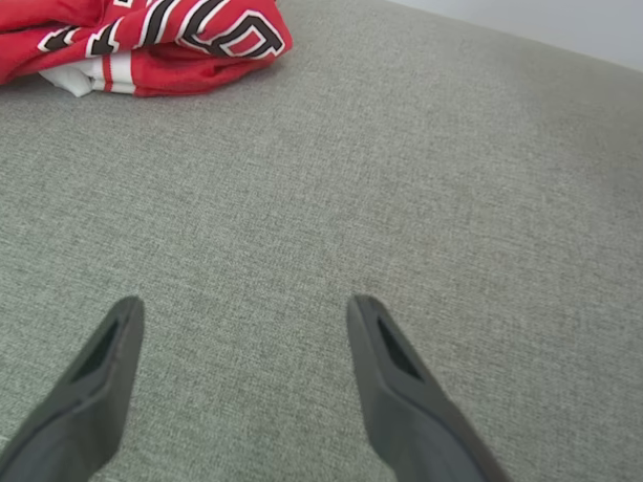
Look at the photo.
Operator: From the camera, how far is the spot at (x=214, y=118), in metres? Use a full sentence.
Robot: The depth of the spot at (x=214, y=118) is 0.235m.
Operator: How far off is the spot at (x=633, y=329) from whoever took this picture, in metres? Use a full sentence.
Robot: The camera sees the spot at (x=633, y=329) at a depth of 0.198m.
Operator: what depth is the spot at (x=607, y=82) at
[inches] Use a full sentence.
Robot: Seen from the camera, the spot at (x=607, y=82) lies at a depth of 14.3in.
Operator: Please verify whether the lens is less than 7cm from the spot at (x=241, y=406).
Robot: No.
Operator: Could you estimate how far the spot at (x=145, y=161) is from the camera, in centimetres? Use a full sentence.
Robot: The spot at (x=145, y=161) sits 20.7cm from the camera.
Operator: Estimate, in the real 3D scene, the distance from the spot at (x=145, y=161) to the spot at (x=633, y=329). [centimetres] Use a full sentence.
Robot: Between the spot at (x=145, y=161) and the spot at (x=633, y=329), the distance is 19.8cm.
